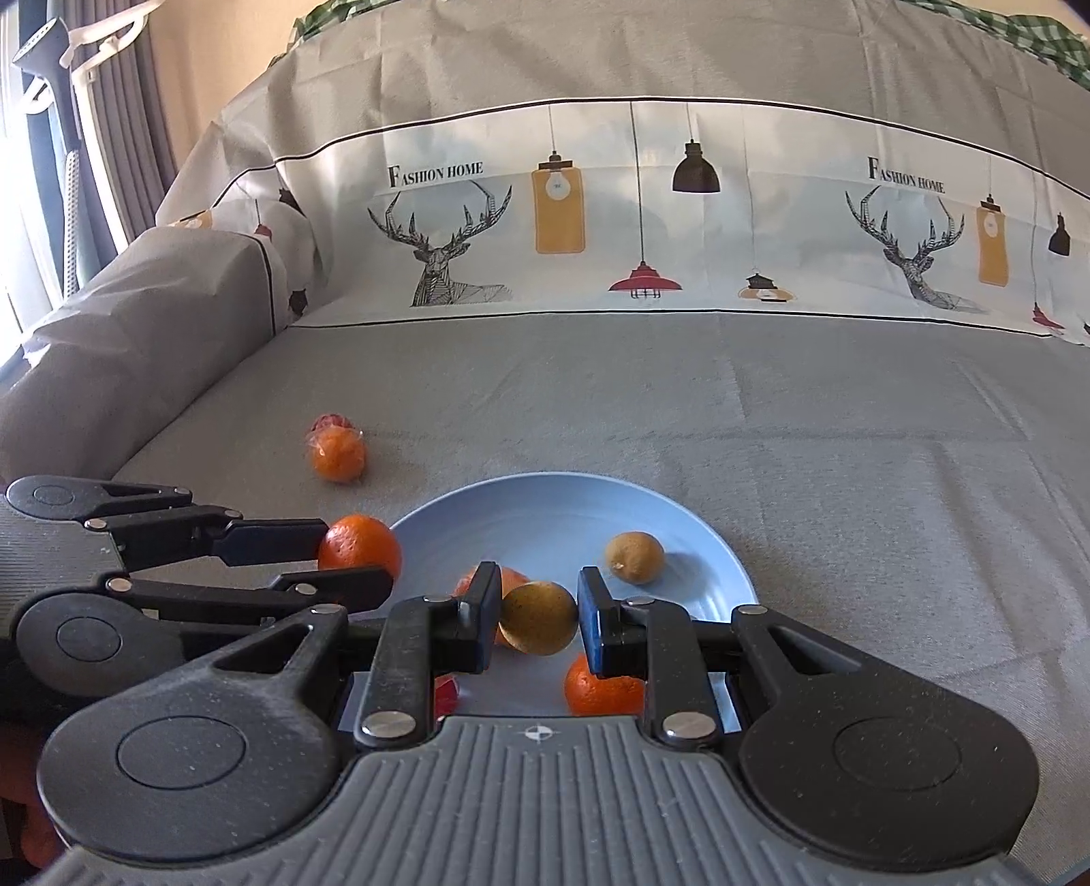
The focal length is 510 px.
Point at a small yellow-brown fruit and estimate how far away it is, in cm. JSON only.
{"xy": [539, 613], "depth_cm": 12.6}
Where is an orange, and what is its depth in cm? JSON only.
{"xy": [357, 540], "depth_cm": 19.7}
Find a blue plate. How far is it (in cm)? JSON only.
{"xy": [546, 527], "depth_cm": 28.0}
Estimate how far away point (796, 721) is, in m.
0.054
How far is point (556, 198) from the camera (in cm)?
55.8
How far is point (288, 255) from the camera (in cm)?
56.1
